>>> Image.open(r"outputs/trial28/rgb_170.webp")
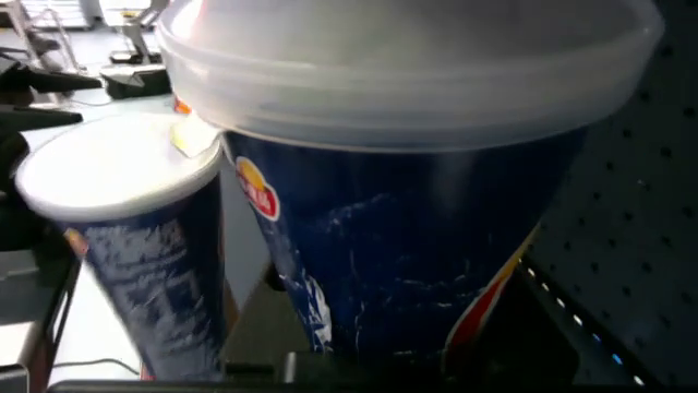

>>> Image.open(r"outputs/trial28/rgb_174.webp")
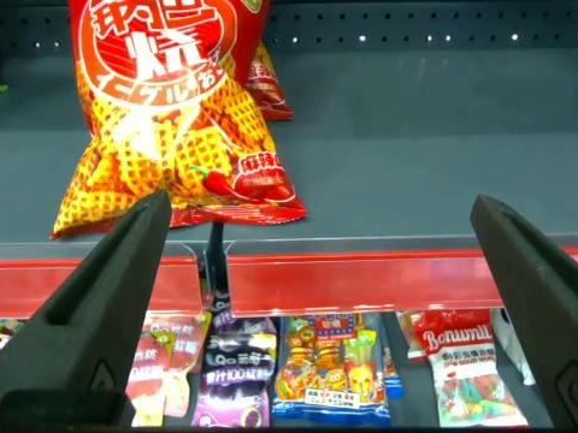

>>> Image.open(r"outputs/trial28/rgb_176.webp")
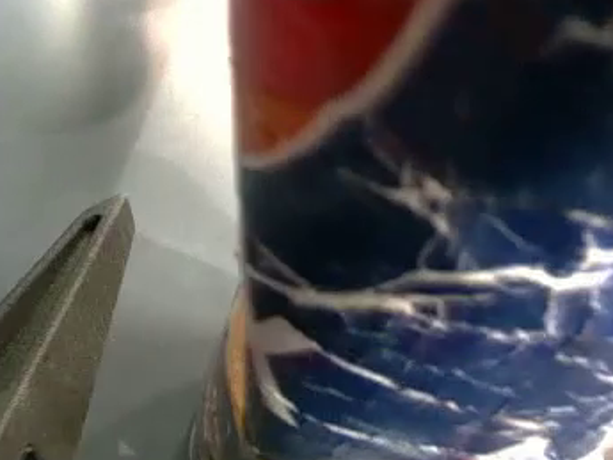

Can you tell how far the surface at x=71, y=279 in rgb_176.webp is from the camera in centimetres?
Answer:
9.4 cm
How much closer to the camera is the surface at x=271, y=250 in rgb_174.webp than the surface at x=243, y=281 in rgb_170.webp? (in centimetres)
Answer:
16.0 cm
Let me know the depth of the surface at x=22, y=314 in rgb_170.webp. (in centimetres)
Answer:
40.7 cm
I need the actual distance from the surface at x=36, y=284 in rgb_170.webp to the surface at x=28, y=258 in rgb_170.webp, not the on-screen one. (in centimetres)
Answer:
4.8 cm
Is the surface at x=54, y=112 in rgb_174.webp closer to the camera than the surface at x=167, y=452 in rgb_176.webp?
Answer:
No
